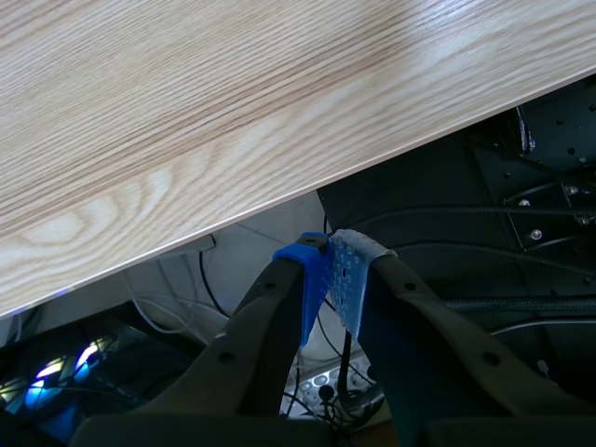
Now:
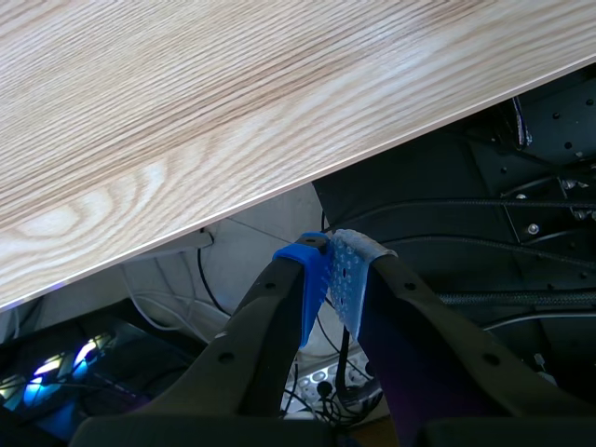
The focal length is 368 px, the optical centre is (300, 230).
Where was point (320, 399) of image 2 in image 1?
[322, 403]
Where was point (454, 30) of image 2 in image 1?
[459, 39]
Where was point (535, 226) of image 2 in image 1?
[538, 232]
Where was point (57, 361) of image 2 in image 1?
[58, 364]
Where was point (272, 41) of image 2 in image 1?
[277, 50]
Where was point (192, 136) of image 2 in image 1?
[197, 144]
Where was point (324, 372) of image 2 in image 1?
[326, 376]
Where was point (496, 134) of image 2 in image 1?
[499, 140]
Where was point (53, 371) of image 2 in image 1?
[55, 374]
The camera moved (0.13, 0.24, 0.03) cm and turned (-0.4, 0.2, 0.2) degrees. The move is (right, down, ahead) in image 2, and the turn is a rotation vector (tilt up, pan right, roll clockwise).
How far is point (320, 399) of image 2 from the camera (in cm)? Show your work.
In image 1: (322, 403)
Lens distortion: small
Corrected for the turn = (322, 403) rotated by (0.4, -0.2, -0.2) degrees = (321, 400)
Disparity in x = 321 - 320 = 1 px, too small to triangulate
Depth ≈ 88.2 cm
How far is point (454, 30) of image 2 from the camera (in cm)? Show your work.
In image 1: (459, 39)
Lens distortion: small
Corrected for the turn = (459, 39) rotated by (0.4, -0.2, -0.2) degrees = (457, 35)
Disparity in y = 35 - 30 = 5 px, too small to triangulate
Depth ≈ 14.8 cm
